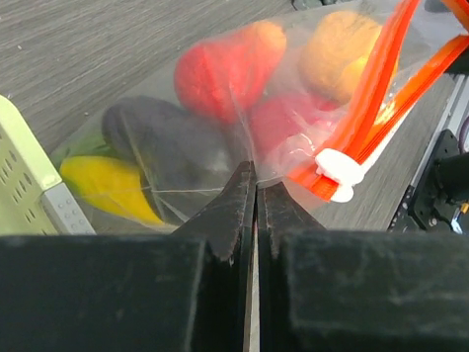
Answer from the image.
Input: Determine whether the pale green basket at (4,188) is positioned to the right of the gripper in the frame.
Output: Nope.
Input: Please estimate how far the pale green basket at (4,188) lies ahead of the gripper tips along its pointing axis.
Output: 0.044 m.
